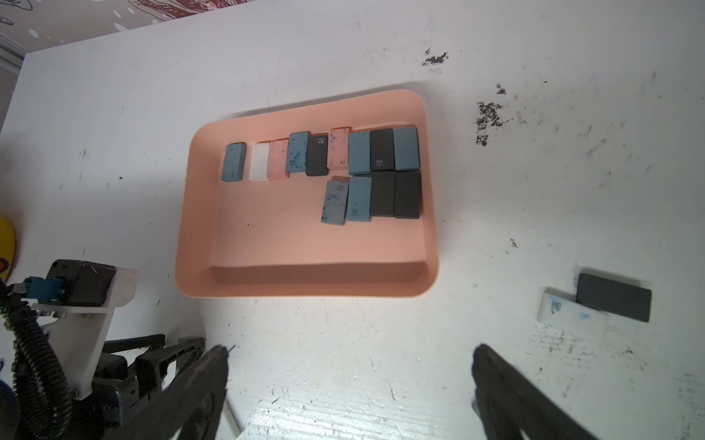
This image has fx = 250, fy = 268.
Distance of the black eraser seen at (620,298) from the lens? 20.1cm
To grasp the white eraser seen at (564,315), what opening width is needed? 2.3cm
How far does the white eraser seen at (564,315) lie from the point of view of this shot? 20.7cm
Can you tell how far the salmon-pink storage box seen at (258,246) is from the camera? 29.2cm
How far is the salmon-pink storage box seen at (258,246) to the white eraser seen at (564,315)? 30.4cm
